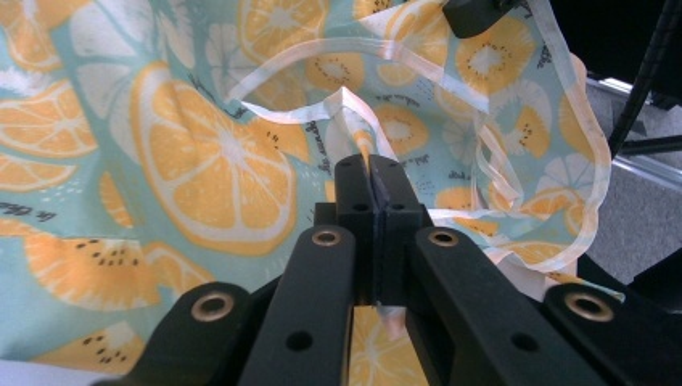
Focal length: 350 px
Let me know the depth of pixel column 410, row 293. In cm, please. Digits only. 8.3
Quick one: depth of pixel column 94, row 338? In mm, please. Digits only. 89
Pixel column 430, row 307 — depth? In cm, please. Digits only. 7.4
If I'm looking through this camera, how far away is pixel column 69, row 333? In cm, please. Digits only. 8.6
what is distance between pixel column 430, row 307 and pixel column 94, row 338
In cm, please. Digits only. 8.5
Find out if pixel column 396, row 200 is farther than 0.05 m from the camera yes
